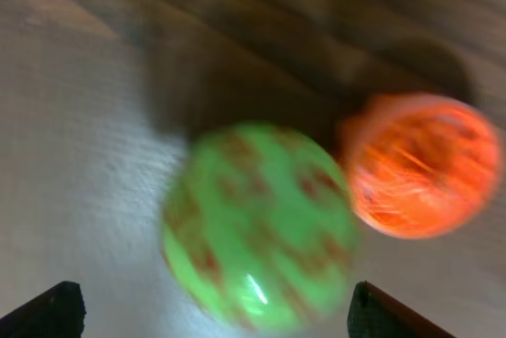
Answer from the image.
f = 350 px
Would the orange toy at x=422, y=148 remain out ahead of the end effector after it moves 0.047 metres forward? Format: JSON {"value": false}
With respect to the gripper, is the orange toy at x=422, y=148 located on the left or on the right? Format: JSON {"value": "right"}
